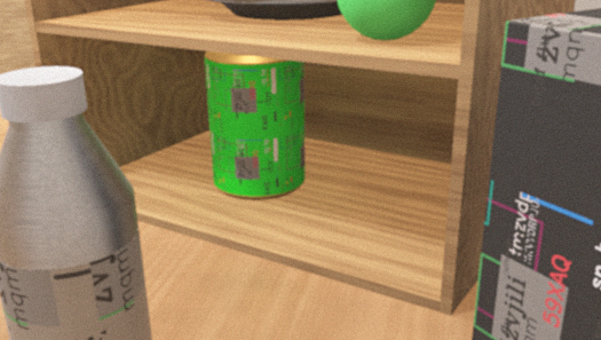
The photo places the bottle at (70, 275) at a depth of 9.3in.
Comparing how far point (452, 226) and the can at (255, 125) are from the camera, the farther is the can at (255, 125).
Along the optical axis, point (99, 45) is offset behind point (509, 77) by 10.2in.
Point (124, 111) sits 22.6in from the camera.
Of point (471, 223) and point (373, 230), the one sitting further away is point (373, 230).
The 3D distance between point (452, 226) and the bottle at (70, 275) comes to 7.9in.
